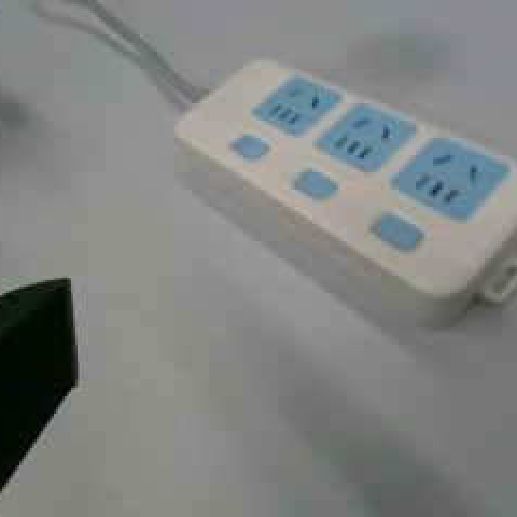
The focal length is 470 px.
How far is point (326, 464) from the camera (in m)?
0.166
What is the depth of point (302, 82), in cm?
23.9
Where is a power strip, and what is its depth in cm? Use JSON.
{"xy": [399, 199], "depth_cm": 18.6}
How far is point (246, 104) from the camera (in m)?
0.240
